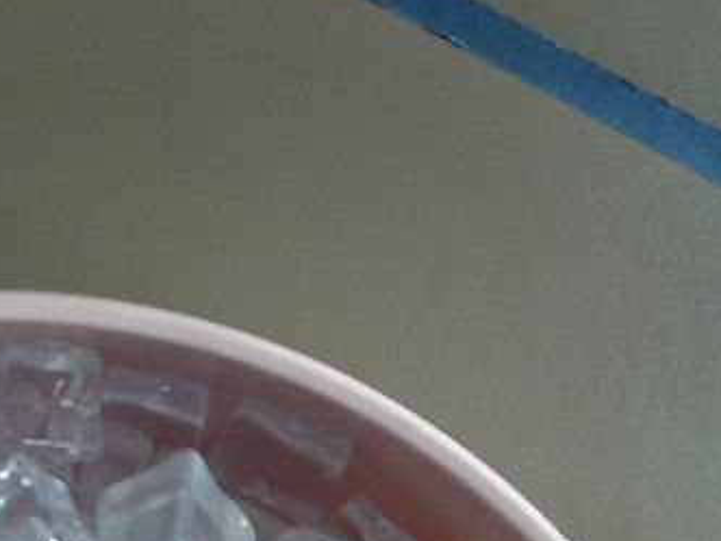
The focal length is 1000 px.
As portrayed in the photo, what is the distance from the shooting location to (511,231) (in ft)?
0.735

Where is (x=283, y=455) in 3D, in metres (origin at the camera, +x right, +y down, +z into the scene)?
(-0.014, 0.034, 0.181)

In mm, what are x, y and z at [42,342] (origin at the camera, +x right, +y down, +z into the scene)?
(-53, 12, 161)

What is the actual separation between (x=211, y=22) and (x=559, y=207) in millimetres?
84

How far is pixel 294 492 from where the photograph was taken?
0.583 ft

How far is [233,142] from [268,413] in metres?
0.067

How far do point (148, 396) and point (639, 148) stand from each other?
0.388 feet

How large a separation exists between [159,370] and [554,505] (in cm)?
10.1

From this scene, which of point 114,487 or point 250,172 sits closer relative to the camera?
point 114,487

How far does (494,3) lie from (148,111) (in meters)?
0.076

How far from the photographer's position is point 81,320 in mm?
121

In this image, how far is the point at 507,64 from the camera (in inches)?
8.74

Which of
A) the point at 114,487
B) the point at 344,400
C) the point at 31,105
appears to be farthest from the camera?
the point at 31,105

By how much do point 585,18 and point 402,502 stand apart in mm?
111

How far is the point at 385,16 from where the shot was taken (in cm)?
21.9

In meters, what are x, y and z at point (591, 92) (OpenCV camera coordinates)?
(0.048, -0.037, 0.224)

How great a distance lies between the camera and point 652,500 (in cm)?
23.0

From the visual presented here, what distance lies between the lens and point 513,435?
8.93 inches

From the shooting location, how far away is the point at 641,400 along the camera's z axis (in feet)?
0.751

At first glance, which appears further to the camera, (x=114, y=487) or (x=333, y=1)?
(x=333, y=1)

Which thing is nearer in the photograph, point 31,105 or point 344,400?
point 344,400

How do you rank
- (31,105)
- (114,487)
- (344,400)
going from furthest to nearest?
(31,105)
(114,487)
(344,400)

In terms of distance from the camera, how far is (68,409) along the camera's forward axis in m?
0.167
